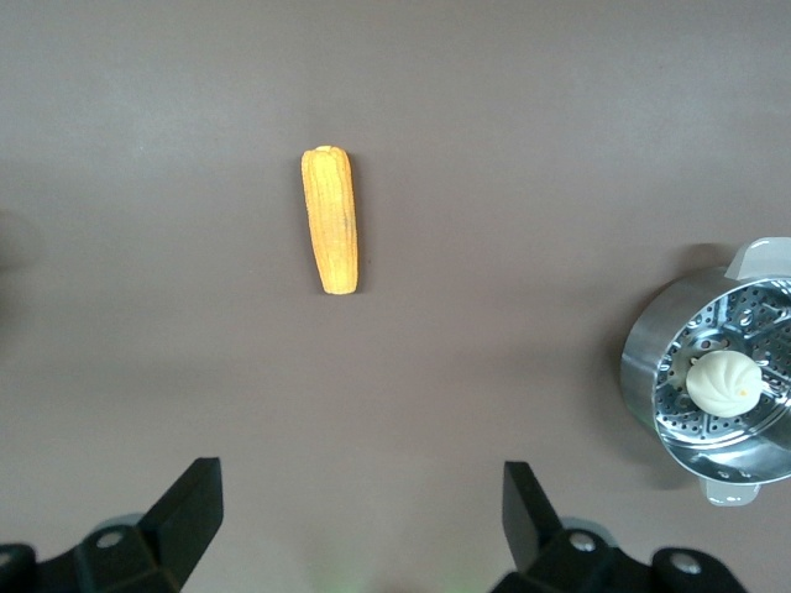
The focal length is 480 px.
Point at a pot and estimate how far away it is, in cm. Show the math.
Position in the image: (745, 447)
Edge pixels: (705, 269), (705, 493)
Size in the image = 493 - 269 = 224 px
Physical size: about 26.0 cm
Depth = focal length * physical size / size in the image = 480 * 26.0 / 224 = 55.7 cm
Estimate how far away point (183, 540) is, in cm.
12.2
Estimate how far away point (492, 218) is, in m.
0.534
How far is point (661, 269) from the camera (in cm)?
55.1
